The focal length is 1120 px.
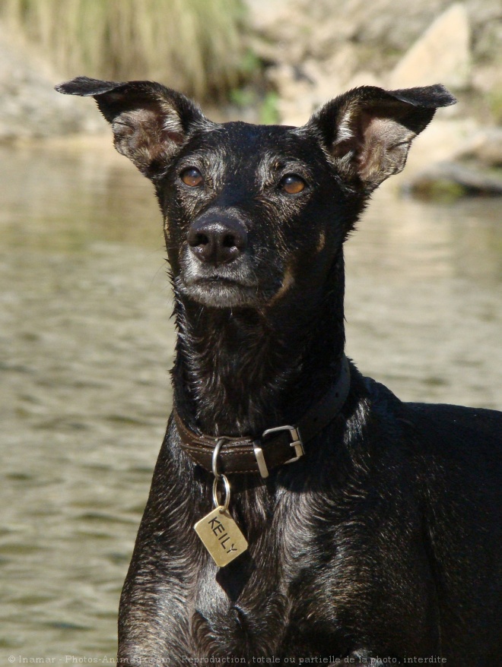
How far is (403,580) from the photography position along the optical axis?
3.36m

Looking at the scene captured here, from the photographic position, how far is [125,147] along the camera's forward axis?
167 inches

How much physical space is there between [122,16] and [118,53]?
76 cm

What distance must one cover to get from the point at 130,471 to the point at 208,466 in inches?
92.2

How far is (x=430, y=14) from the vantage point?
85.7 feet

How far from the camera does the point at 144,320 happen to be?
8.97 m

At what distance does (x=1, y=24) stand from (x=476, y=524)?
20664 mm

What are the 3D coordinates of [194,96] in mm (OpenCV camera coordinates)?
(-1190, -4992, 23516)

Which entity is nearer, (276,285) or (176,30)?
(276,285)

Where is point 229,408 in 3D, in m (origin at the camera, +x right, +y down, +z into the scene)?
(-0.07, 0.25, 3.68)

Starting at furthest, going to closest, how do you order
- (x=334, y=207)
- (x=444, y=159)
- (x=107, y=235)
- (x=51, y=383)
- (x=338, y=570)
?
(x=444, y=159)
(x=107, y=235)
(x=51, y=383)
(x=334, y=207)
(x=338, y=570)

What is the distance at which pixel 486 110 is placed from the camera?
73.8 ft

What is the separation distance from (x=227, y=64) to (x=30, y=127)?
5134mm

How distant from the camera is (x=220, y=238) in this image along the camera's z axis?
347 cm

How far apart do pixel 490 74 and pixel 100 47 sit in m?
8.36

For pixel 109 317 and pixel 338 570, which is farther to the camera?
pixel 109 317

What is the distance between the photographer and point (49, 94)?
21.0 meters

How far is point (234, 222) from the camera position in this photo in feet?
11.5

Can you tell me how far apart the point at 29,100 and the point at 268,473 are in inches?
729

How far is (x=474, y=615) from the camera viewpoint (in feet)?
12.1

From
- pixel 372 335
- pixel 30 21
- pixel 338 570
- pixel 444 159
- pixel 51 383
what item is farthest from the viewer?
pixel 30 21

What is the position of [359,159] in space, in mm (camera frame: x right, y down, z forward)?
(399, -643, 4125)

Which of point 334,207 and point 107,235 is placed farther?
point 107,235
